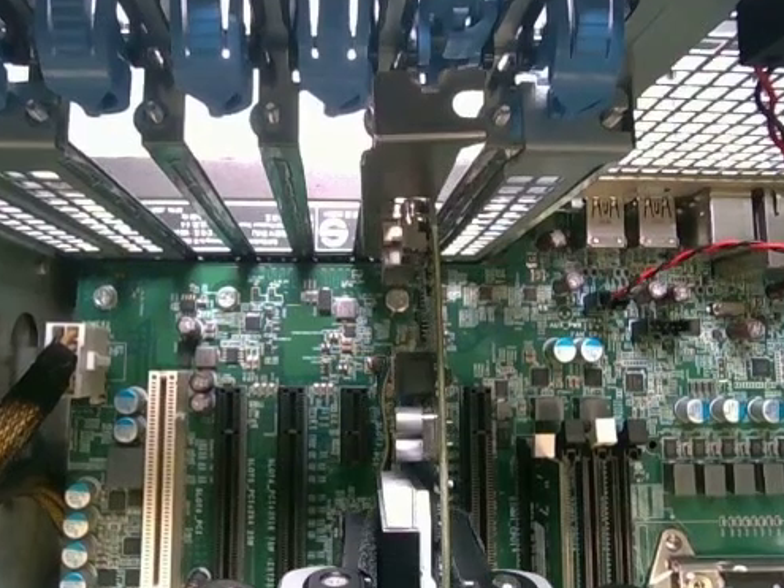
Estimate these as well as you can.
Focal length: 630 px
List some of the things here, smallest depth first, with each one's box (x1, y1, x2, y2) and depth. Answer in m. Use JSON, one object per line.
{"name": "cylindrical capacitor", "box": [60, 536, 97, 571], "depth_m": 0.195}
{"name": "cylindrical capacitor", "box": [62, 506, 100, 540], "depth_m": 0.197}
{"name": "cylindrical capacitor", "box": [63, 477, 101, 510], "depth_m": 0.200}
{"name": "cylindrical capacitor", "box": [112, 387, 147, 415], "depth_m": 0.204}
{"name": "cylindrical capacitor", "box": [673, 396, 705, 425], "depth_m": 0.206}
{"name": "black PCIe slot", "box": [214, 388, 247, 580], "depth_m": 0.207}
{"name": "cylindrical capacitor", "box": [748, 398, 781, 425], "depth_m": 0.207}
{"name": "black PCIe slot", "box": [276, 387, 307, 580], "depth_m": 0.208}
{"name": "cylindrical capacitor", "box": [710, 396, 740, 425], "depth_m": 0.208}
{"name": "cylindrical capacitor", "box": [543, 338, 577, 365], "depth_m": 0.211}

